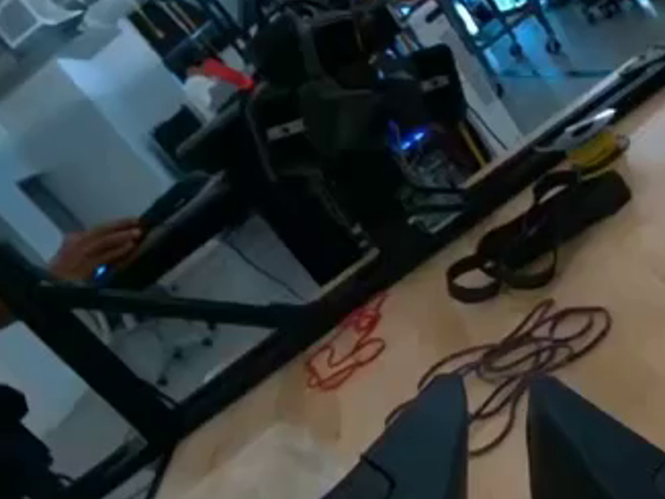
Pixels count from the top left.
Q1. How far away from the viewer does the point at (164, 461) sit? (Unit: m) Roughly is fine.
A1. Looks like 0.78 m.

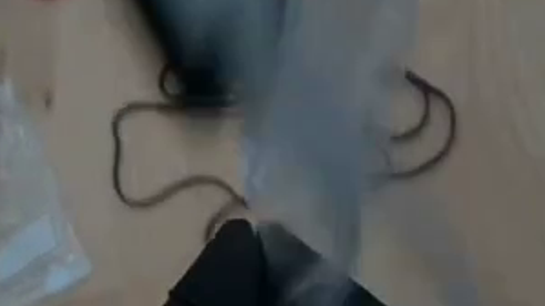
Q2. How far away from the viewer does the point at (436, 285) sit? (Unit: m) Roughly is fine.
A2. Looks like 0.26 m.

